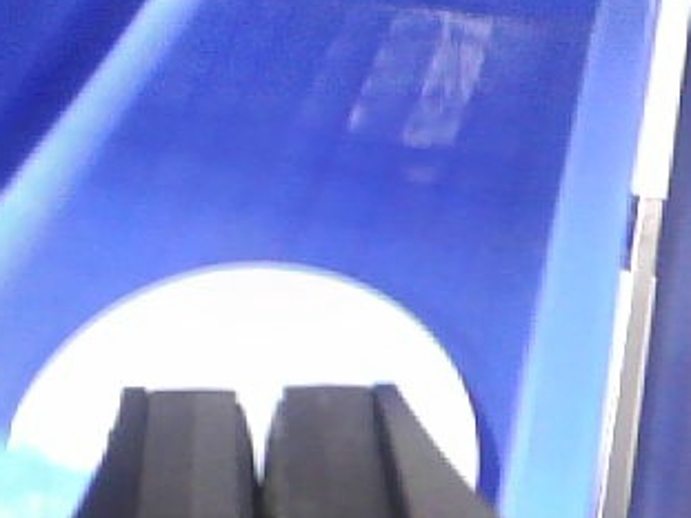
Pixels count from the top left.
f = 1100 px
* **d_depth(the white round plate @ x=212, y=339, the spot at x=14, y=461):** 21.8 cm
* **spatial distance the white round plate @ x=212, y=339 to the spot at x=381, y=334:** 7.4 cm
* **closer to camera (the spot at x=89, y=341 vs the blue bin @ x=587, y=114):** The blue bin @ x=587, y=114
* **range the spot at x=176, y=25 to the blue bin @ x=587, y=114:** 39.8 cm
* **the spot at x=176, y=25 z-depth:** 68.4 cm
